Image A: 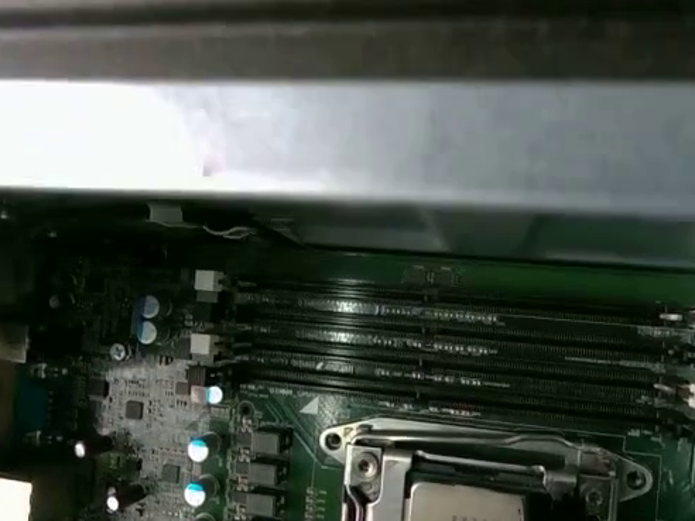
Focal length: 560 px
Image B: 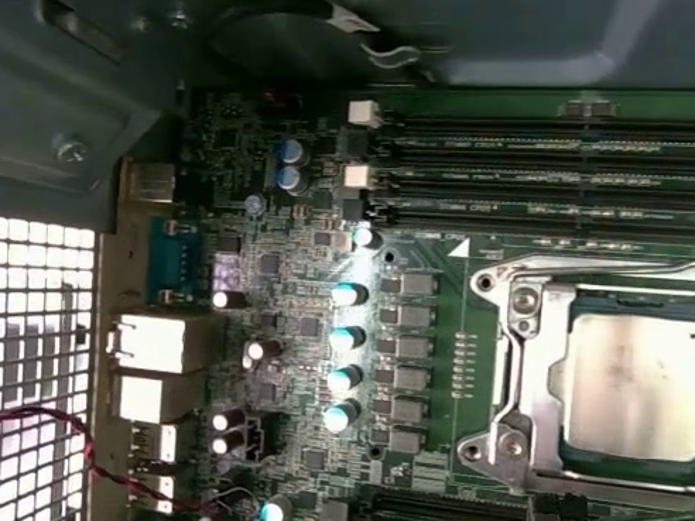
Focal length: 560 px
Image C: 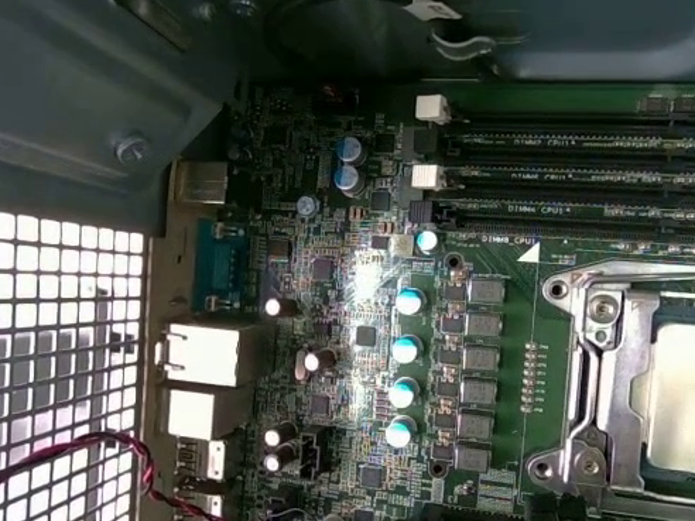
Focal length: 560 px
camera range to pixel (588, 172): 165 mm
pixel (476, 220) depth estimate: 173 mm
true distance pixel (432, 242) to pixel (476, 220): 16 mm
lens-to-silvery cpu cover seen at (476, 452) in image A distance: 167 mm
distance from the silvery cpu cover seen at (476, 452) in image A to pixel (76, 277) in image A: 156 mm
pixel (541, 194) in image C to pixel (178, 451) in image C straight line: 140 mm
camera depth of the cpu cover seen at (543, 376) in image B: 166 mm
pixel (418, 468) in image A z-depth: 172 mm
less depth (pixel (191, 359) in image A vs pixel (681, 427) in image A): pixel (681, 427) in image A
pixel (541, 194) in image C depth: 168 mm
